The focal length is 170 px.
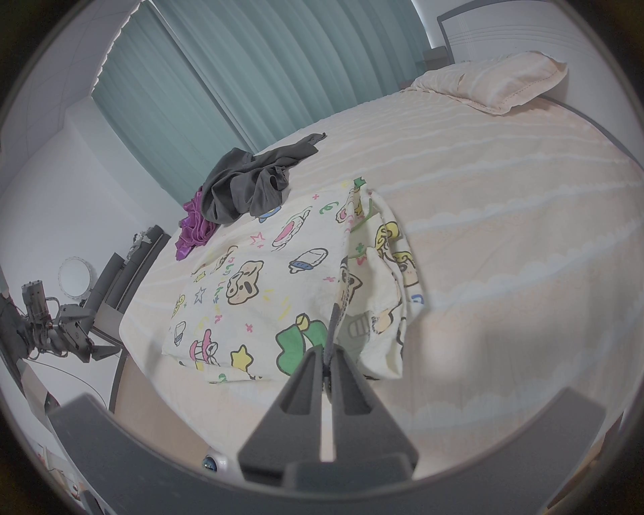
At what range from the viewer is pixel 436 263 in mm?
122

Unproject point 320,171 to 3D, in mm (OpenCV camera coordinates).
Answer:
(-2, -177, 334)

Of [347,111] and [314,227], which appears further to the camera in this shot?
[347,111]

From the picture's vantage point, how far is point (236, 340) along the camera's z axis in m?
0.11

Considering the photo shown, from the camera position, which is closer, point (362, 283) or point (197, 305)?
point (362, 283)

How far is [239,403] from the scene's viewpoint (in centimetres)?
11.7

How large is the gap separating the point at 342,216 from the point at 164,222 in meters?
2.76

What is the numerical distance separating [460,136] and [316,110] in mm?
1404

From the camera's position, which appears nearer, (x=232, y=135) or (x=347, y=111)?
(x=347, y=111)

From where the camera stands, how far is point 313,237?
0.14 meters

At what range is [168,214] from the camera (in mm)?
1876

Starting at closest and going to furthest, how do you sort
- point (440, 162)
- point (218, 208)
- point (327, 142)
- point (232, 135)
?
point (440, 162) < point (218, 208) < point (327, 142) < point (232, 135)

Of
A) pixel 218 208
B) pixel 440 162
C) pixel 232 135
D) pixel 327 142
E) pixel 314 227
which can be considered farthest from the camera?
pixel 232 135

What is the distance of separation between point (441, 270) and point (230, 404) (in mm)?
216

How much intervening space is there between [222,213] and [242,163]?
0.603ft

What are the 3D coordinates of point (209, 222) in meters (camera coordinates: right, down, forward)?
(-0.302, -0.094, 0.414)

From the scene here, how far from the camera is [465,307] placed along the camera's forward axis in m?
0.09

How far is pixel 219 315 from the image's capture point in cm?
13.1

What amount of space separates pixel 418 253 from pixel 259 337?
13.8 centimetres

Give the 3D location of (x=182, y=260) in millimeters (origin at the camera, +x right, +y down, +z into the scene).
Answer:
(-415, 7, 435)

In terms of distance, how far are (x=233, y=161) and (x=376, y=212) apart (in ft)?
1.59

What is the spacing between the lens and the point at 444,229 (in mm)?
136

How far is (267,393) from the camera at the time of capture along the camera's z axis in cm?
11.5
